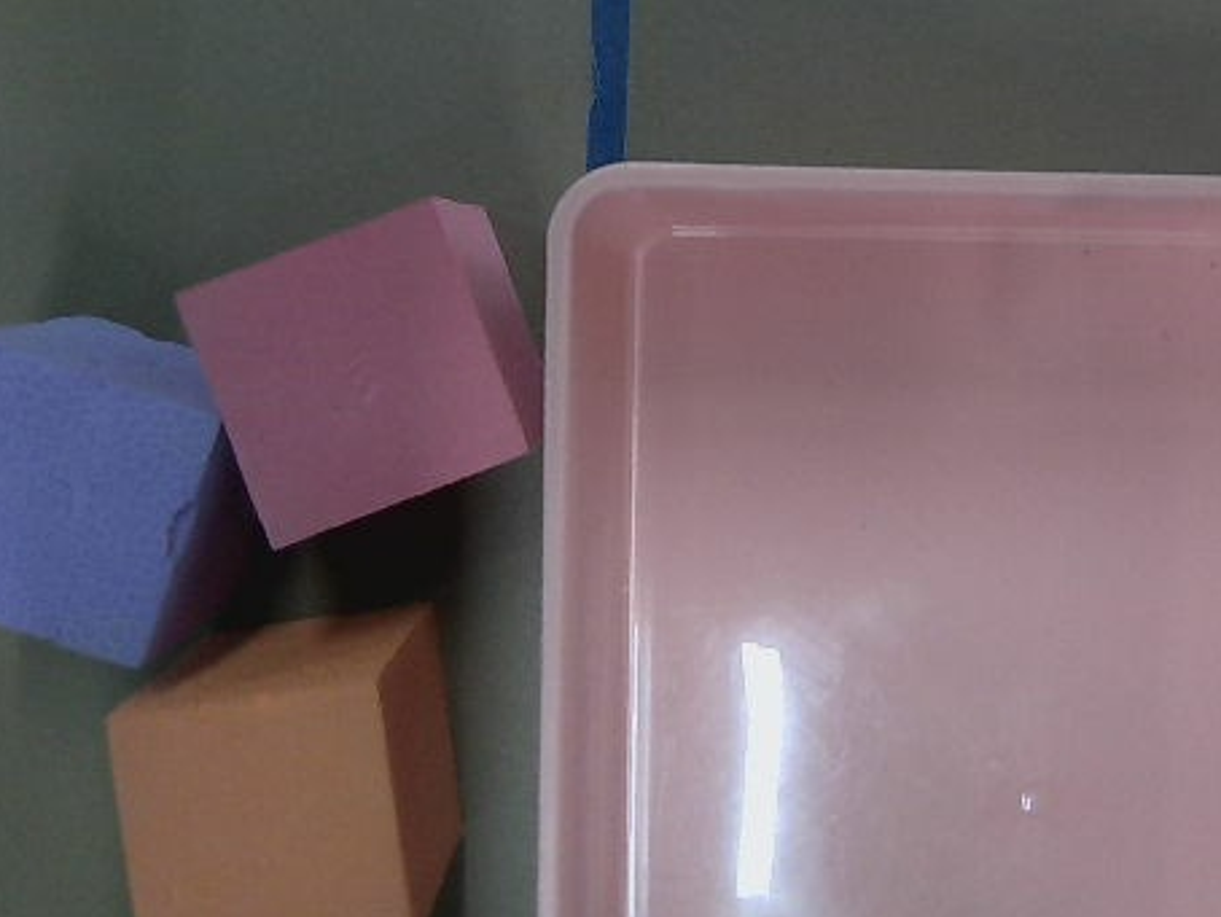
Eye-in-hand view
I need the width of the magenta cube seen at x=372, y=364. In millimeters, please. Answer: roughly 71 mm
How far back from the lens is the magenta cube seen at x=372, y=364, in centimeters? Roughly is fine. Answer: roughly 27 cm
